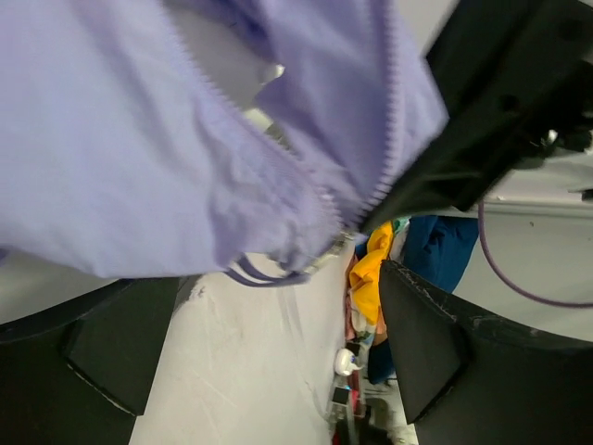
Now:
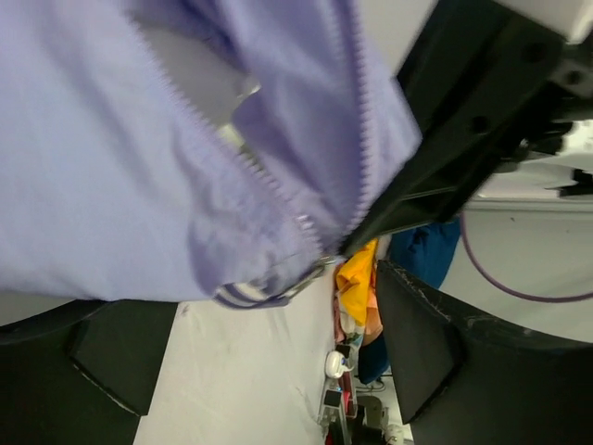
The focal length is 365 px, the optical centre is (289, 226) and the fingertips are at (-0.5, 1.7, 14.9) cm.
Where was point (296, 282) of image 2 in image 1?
[316, 258]
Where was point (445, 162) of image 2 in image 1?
[471, 142]
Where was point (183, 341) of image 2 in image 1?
[198, 322]
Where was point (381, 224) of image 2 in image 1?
[403, 203]
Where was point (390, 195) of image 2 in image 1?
[414, 173]
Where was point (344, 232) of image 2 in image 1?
[366, 207]
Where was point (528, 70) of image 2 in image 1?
[563, 48]
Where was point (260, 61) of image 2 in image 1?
[288, 33]
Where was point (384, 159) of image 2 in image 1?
[409, 135]
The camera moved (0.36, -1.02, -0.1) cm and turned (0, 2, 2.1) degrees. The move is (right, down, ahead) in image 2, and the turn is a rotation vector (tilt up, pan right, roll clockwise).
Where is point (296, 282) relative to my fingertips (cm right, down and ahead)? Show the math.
In image 1: (316, 258)
Lens distortion: small
Without the rotation = (316, 258) rotated by (0, -2, -2.1) degrees = (304, 257)
Disparity in y = 257 - 282 = -25 px
Pixels from centre = 257 - 226 = 31 px
Depth = (focal length * move down - pixels from centre * move ahead) / disparity = (365 * (-1.02) - 31 * (-0.1)) / (-25) = (-372.3 - (-3.1)) / (-25) = -369.2 / (-25) = 14.8 cm
Right of the camera = (x - centre x) * depth / focal length = (296 - 289) * 14.8 / 365 = 0.3 cm
Down from the camera = (y - centre y) * depth / focal length = (282 - 226) * 14.8 / 365 = 2.3 cm
Offset = (right, down, depth) - fingertips = (0.3, 2.3, 14.8) - (-0.5, 1.7, 14.9) = (0.8, 0.6, -0.1) cm
Is that point where the fingertips would close? yes
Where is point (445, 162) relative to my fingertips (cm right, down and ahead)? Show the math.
In image 1: (471, 142)
Lens distortion: small
Without the rotation = (471, 142) rotated by (0, -2, -2.1) degrees = (452, 137)
Disparity in y = 137 - 162 = -25 px
Pixels from centre = 137 - 226 = -89 px
Depth = (focal length * move down - pixels from centre * move ahead) / disparity = (365 * (-1.02) - (-89) * (-0.1)) / (-25) = (-372.3 - 8.9) / (-25) = -381.2 / (-25) = 15.2 cm
Right of the camera = (x - centre x) * depth / focal length = (445 - 289) * 15.2 / 365 = 6.5 cm
Down from the camera = (y - centre y) * depth / focal length = (162 - 226) * 15.2 / 365 = -2.7 cm
Offset = (right, down, depth) - fingertips = (6.5, -2.7, 15.2) - (-0.5, 1.7, 14.9) = (7.0, -4.4, 0.3) cm
Is that point where the fingertips would close? no
